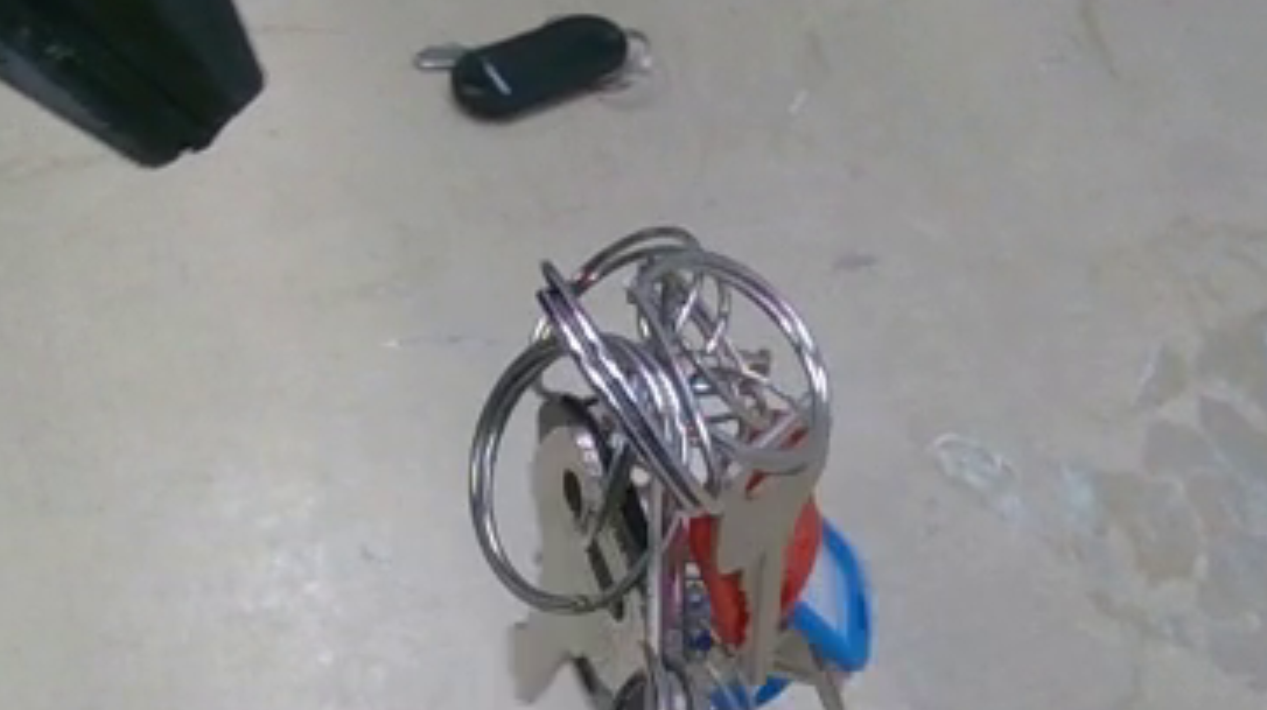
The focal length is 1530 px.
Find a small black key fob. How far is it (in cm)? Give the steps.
Pixel: (568, 57)
Endpoints: (454, 90), (633, 41)
Size in the image = √((633 − 454)² + (90 − 41)²) = 186 px
Real size ≈ 4.9 cm
Depth = focal length × real size / size in the image = 1530 × 4.9 / 186 = 40.3 cm
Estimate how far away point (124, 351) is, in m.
0.346
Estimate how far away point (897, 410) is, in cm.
35.3
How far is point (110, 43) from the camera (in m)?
0.132
